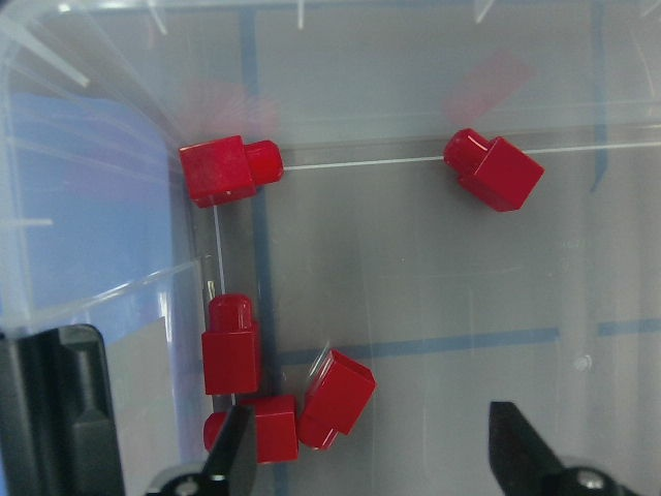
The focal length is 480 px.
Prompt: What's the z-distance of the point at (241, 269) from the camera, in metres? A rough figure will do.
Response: 0.32

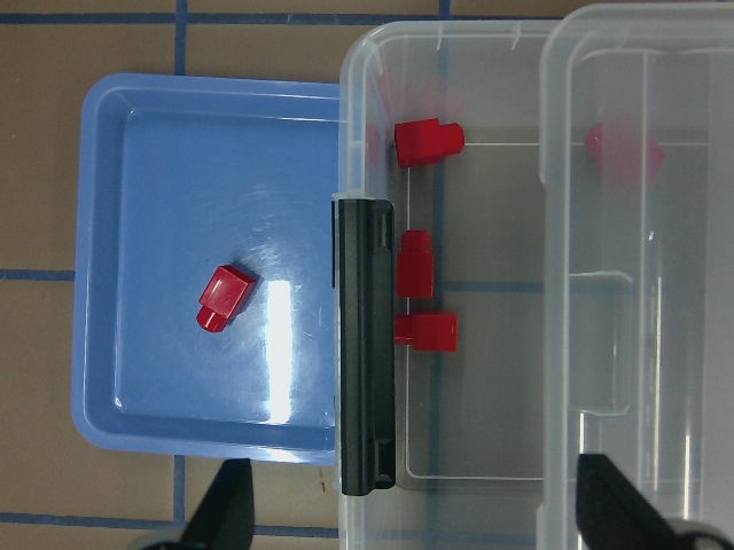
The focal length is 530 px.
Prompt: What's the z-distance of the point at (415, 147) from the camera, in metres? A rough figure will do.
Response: 0.44

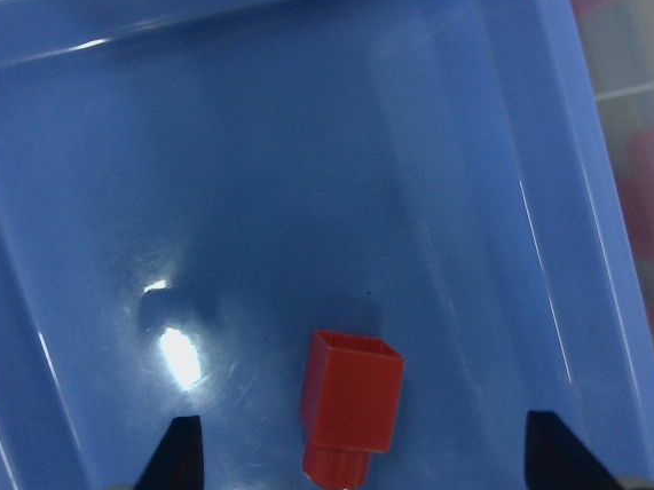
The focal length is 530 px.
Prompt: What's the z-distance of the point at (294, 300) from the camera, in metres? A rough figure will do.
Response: 0.23

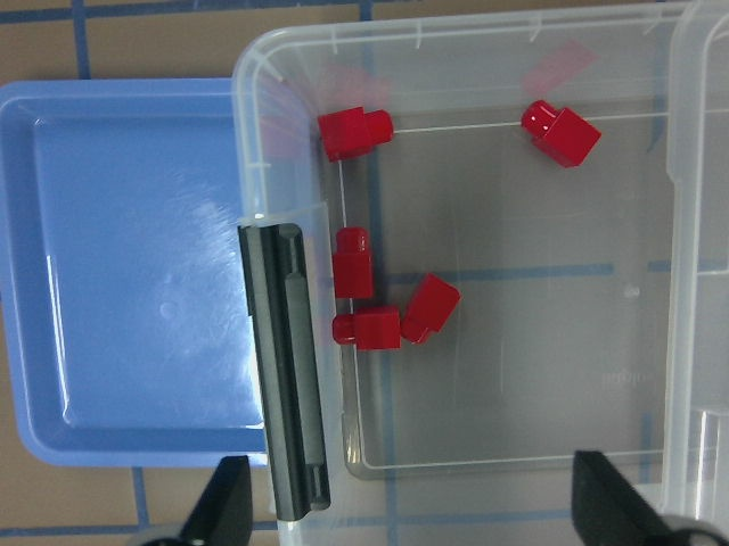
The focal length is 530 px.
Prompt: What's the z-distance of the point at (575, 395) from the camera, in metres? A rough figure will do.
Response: 0.48

